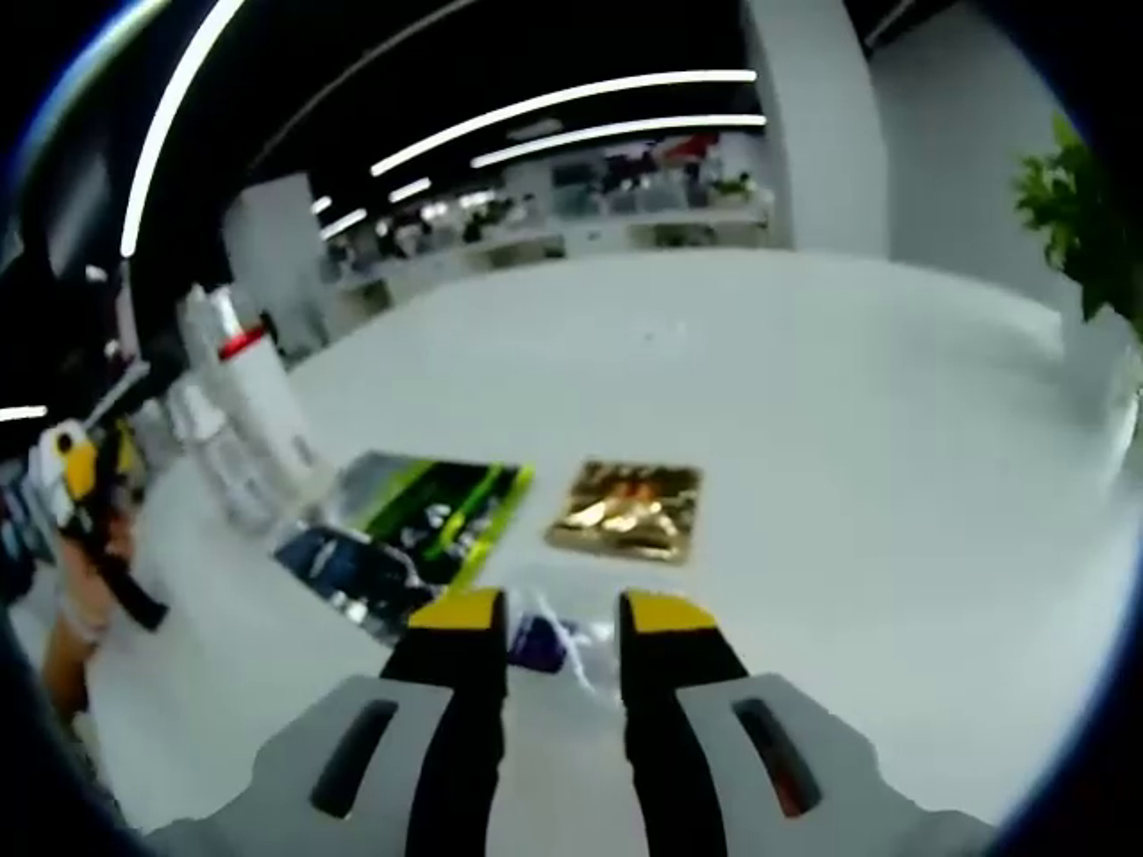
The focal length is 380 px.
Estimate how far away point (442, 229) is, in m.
3.879
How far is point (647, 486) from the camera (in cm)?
18.9
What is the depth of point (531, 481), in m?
0.209
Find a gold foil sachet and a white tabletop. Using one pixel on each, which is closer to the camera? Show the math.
Gold foil sachet: pixel (625, 506), depth ≈ 18.1 cm
White tabletop: pixel (804, 409), depth ≈ 21.3 cm
Compare the depths: 18.1 < 21.3
Closer: gold foil sachet
